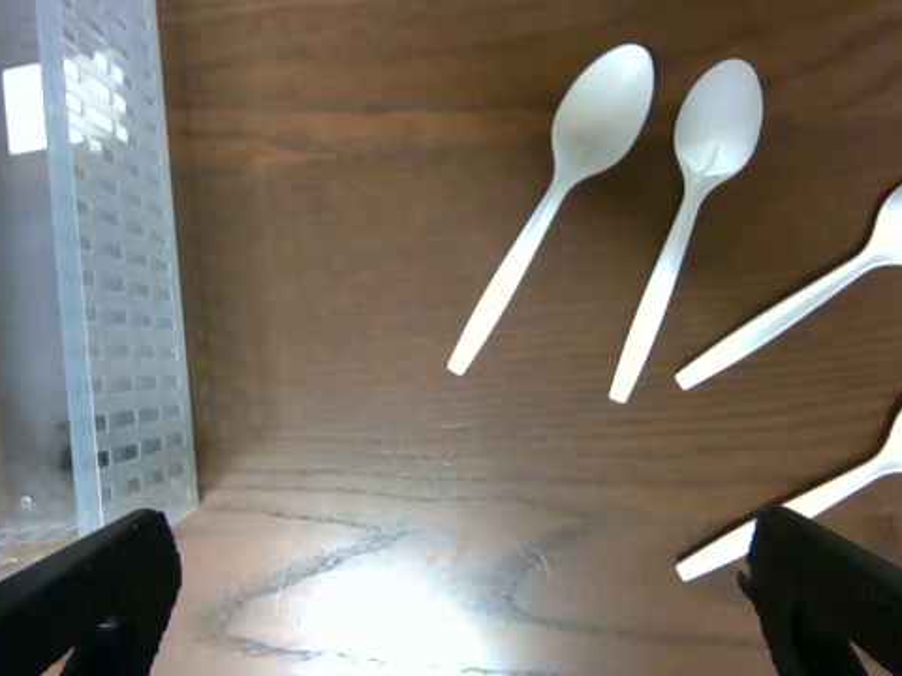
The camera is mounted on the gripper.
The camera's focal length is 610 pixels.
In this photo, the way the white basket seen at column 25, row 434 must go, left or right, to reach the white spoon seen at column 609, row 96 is right.
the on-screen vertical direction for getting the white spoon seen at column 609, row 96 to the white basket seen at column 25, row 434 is down
